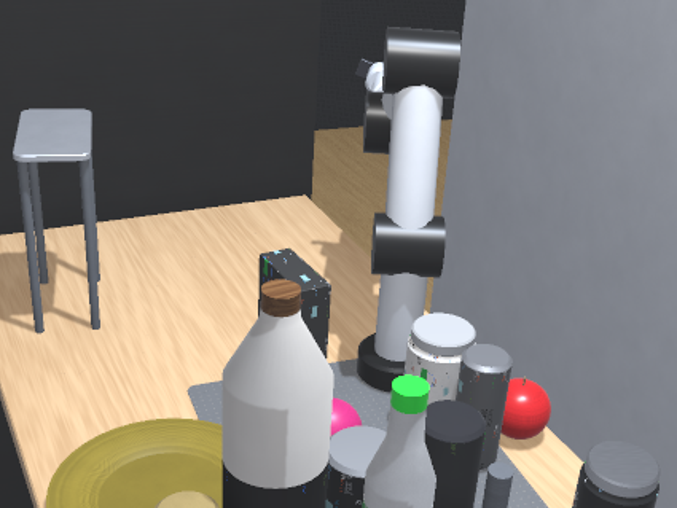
Prompt: Which of the two, the point at (539, 368) or the point at (352, 484), is further from the camera? Return JSON.
Response: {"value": "point at (539, 368)"}

Prompt: Which of the two, the point at (94, 59) or the point at (90, 271), is further from the camera? Return JSON.
Response: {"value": "point at (94, 59)"}

Prompt: The point at (424, 289) closer than 1.5m to the lens? Return JSON.
Response: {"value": true}

